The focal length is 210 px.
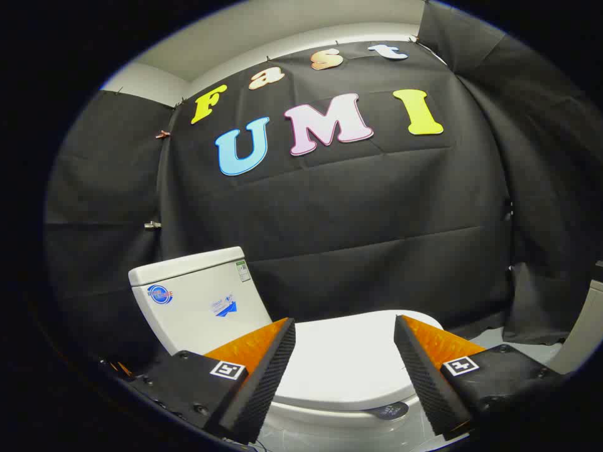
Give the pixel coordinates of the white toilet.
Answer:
(339,420)

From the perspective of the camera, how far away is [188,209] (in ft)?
3.47

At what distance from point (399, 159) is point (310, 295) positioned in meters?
0.74

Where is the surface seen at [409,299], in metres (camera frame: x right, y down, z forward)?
(0.423, 0.341, 0.694)

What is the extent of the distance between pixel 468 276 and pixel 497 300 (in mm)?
250

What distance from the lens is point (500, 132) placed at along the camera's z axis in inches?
18.59

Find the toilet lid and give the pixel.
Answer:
(345, 365)

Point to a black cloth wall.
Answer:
(377,239)

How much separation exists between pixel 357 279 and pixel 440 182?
0.56 metres

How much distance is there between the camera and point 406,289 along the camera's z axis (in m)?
0.70

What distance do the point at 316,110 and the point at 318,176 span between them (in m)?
0.38

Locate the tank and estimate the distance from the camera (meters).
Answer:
(201, 298), 0.424 meters

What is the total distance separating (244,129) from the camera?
94.3 cm

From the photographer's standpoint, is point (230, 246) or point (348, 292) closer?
point (348, 292)

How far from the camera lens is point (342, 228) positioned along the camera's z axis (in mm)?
784

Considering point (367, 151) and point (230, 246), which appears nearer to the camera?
point (367, 151)

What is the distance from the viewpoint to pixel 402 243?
706 millimetres

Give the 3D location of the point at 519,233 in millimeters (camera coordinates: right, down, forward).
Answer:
(895, 24, 490)

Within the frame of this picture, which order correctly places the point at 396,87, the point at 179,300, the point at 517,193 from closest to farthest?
the point at 179,300 → the point at 517,193 → the point at 396,87

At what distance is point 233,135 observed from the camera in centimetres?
96.3

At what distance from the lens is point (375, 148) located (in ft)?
2.41
